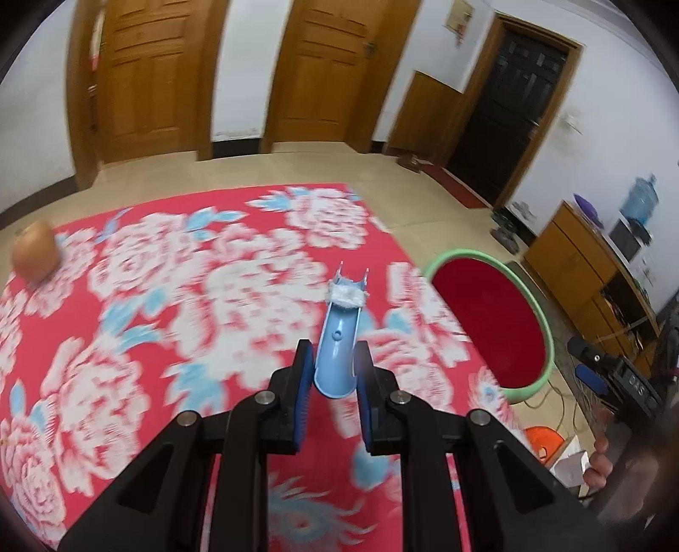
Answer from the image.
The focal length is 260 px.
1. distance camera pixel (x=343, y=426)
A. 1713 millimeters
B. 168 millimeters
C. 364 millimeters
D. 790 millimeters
B. 168 millimeters
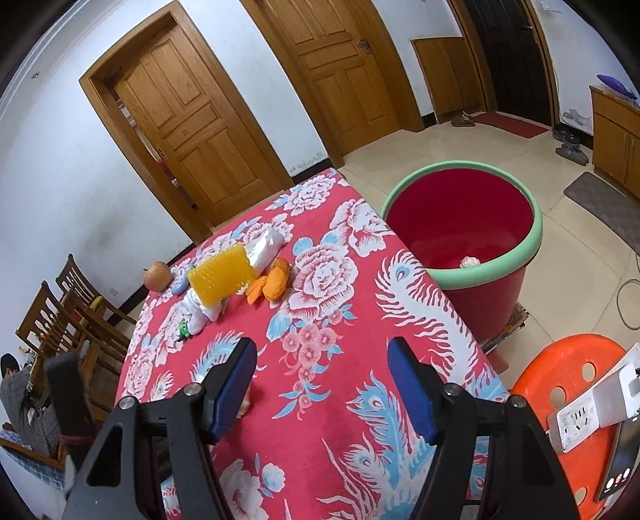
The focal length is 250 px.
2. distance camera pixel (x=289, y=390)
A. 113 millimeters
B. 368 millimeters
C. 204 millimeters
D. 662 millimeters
C. 204 millimeters
